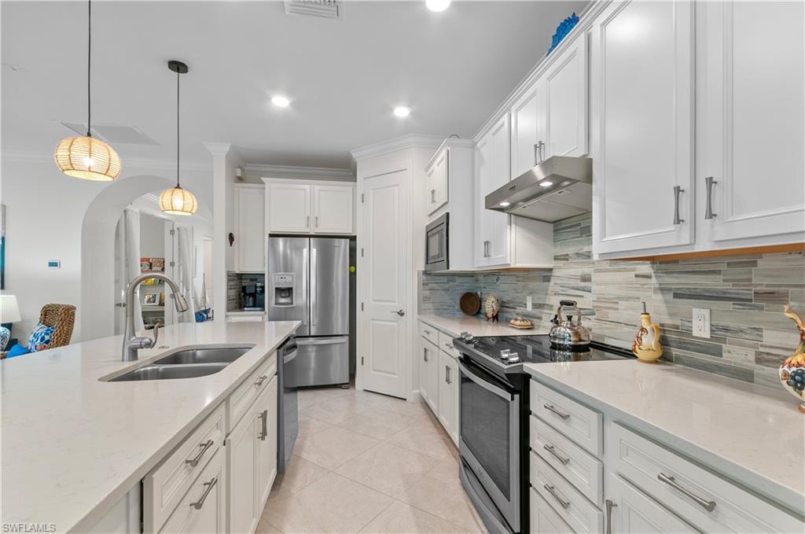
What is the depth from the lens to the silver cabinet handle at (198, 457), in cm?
94.2
